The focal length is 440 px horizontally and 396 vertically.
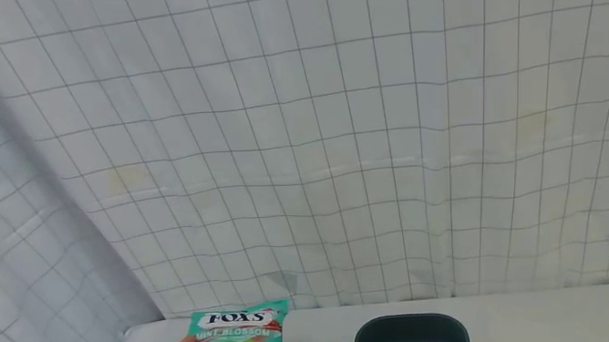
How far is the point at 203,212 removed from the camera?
0.691m

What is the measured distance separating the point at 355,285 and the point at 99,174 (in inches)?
17.29

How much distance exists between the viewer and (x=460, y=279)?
704mm

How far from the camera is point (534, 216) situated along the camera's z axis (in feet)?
2.039

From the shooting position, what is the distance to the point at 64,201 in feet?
2.368

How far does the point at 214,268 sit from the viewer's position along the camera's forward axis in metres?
0.748

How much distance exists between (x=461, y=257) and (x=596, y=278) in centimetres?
24.5

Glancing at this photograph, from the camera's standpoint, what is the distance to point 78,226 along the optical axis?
0.739m

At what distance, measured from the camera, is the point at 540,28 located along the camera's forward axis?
1.646ft

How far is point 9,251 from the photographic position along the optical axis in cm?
63.7

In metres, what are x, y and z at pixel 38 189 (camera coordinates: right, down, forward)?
(-0.386, 0.033, 0.694)

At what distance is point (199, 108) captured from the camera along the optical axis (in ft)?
1.961

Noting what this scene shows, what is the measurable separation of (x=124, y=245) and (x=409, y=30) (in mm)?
554

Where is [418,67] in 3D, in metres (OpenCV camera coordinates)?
(0.140, -0.138, 0.532)

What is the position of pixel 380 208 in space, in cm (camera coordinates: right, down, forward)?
(11.7, 6.4, 65.6)

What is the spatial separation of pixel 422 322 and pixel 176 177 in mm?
430

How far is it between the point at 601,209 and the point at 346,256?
16.08 inches

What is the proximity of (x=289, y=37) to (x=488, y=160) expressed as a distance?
310mm
